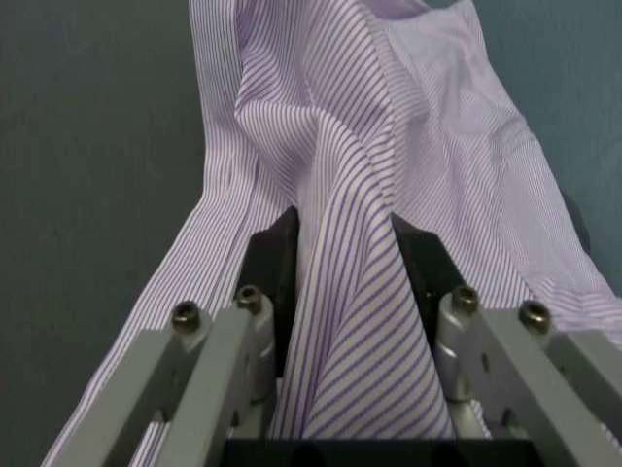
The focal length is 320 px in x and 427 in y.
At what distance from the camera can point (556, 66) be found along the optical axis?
0.33 m

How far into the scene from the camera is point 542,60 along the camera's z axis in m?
0.33

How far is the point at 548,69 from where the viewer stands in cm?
33.7

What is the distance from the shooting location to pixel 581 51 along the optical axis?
1.043ft

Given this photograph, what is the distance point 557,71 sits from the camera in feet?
1.10

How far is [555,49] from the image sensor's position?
1.066 ft

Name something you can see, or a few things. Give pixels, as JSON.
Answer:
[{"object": "shirt", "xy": [345, 293]}]
